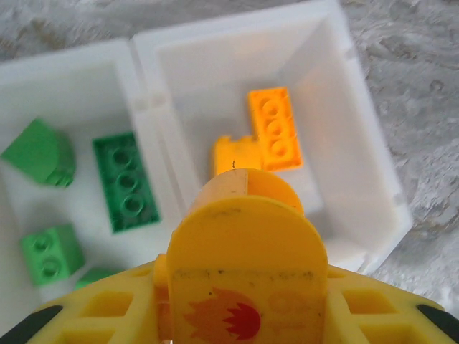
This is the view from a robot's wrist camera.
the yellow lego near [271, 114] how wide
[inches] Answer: 1.2 in
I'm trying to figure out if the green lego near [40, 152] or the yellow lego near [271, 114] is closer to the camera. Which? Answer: the green lego
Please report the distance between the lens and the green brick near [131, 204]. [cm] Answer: 18.5 cm
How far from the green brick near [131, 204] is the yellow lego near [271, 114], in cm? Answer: 12.1 cm
